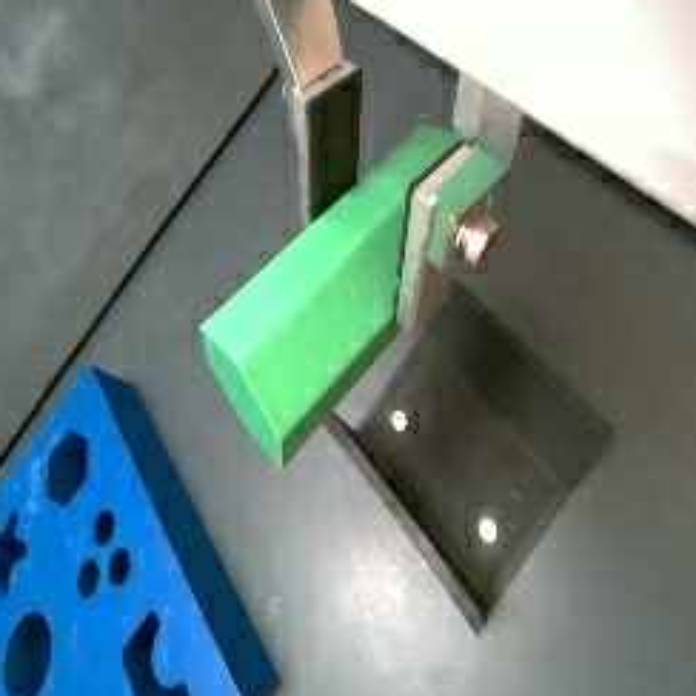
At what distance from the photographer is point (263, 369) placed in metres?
0.131

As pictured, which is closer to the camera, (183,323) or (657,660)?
(657,660)

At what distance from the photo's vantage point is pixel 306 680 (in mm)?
292

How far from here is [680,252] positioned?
28.4 centimetres

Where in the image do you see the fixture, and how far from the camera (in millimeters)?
[477,449], 287 millimeters

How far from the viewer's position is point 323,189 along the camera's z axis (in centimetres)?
15.1

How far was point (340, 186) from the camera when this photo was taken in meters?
0.156

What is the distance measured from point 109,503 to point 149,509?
3.6 centimetres

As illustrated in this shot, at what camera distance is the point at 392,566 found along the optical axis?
0.960 feet

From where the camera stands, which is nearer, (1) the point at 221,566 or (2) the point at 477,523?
(2) the point at 477,523

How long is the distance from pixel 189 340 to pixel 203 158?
136 millimetres

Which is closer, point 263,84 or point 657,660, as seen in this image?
point 657,660

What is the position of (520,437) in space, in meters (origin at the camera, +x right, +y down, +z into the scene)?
(0.108, 0.042, 0.280)

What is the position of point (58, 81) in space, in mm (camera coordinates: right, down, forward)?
(-249, -172, 377)

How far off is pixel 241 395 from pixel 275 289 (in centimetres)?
2.8

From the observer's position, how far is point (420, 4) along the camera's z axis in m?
0.080

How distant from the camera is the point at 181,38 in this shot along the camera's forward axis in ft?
1.301

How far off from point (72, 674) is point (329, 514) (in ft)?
0.608
